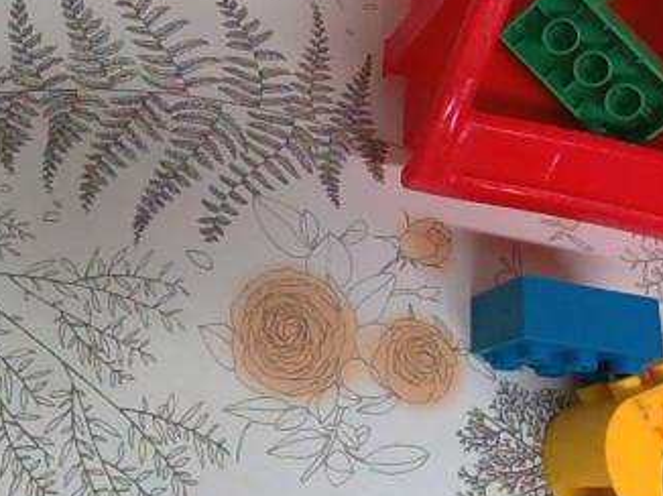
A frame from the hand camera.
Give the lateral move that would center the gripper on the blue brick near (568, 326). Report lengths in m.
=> right by 0.090 m
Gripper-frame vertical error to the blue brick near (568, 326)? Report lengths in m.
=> down by 0.073 m
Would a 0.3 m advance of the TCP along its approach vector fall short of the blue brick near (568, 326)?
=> no
